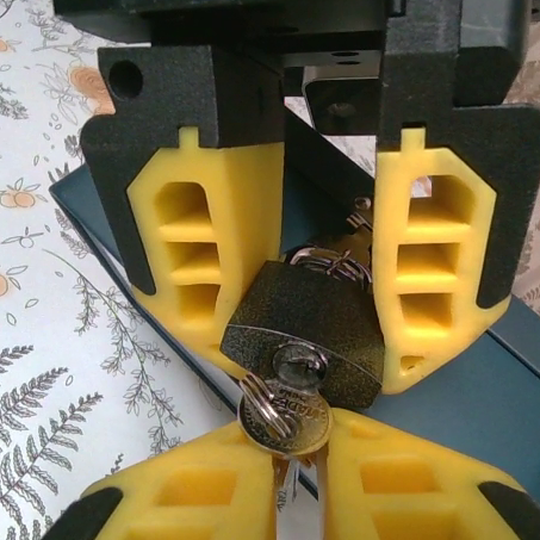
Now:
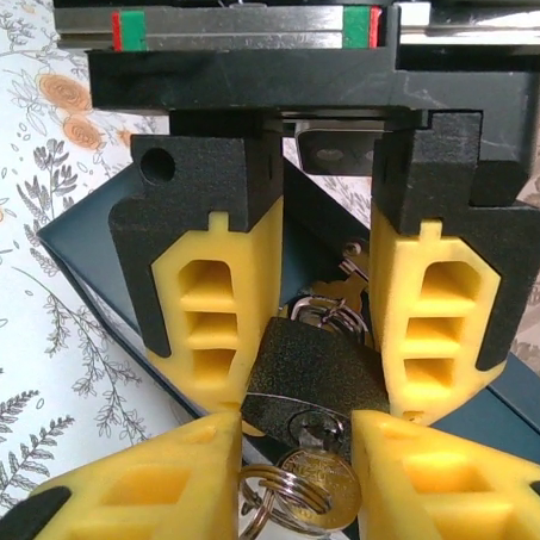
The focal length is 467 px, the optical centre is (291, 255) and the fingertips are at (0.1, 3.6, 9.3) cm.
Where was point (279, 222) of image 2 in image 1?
[278, 167]
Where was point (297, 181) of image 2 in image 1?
[305, 135]
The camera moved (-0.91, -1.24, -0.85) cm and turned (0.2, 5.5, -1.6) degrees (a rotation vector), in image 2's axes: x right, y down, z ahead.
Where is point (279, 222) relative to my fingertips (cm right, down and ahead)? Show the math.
In image 1: (278, 167)
Lens distortion: small
With the camera's turn undone = (278, 167) rotated by (-0.2, -5.5, 1.6) degrees = (235, 167)
Parallax in y = 167 − 222 = -55 px
Pixels from centre = 167 − 255 = -88 px
Depth = (focal length × move down − pixels from centre × move ahead) ÷ parallax = (467 × (-1.24) − (-88) × (-0.85)) ÷ (-55) = (-579.08 − 74.8) ÷ (-55) = -653.88 ÷ (-55) = 11.9 cm
Right of the camera = (x − centre x) × depth ÷ focal length = (279 − 291) × 11.9 ÷ 467 = -0.3 cm
Down from the camera = (y − centre y) × depth ÷ focal length = (222 − 255) × 11.9 ÷ 467 = -0.8 cm
From the fingertips = (right, down, depth) − fingertips = (-0.3, -0.8, 11.9) − (0.1, 3.6, 9.3) = (-0.4, -4.4, 2.6) cm
Between the fingers? no
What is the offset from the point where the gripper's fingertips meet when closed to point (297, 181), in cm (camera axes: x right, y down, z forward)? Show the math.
In image 1: (305, 135)
Lens distortion: small
With the camera's turn undone = (305, 135) rotated by (-0.2, -5.5, 1.6) degrees = (263, 136)
Parallax in y = 136 − 181 = -45 px
Pixels from centre = 136 − 255 = -119 px
Depth = (focal length × move down − pixels from centre × move ahead) ÷ parallax = (467 × (-1.24) − (-119) × (-0.85)) ÷ (-45) = (-579.08 − 101.15) ÷ (-45) = -680.23 ÷ (-45) = 15.1 cm
Right of the camera = (x − centre x) × depth ÷ focal length = (297 − 291) × 15.1 ÷ 467 = 0.2 cm
Down from the camera = (y − centre y) × depth ÷ focal length = (181 − 255) × 15.1 ÷ 467 = -2.4 cm
From the fingertips = (right, down, depth) − fingertips = (0.2, -2.4, 15.1) − (0.1, 3.6, 9.3) = (0.1, -6.0, 5.8) cm
Between the fingers? no
